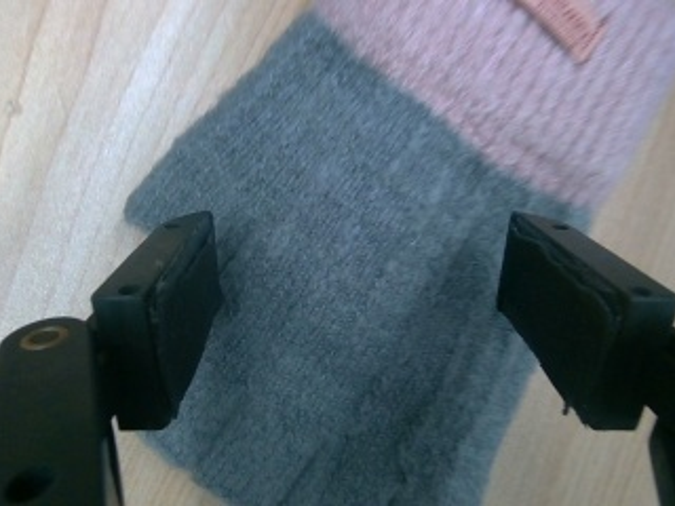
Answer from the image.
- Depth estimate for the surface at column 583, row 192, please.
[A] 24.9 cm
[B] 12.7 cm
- B
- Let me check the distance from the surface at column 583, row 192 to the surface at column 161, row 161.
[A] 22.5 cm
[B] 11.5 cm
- B
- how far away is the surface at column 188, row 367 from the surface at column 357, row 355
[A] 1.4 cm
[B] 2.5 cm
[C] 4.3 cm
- C
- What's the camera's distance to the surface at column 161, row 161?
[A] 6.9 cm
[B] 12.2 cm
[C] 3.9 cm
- B
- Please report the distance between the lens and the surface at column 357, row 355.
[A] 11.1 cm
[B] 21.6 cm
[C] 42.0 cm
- A
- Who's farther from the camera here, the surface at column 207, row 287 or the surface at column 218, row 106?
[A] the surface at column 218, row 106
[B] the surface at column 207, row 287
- A
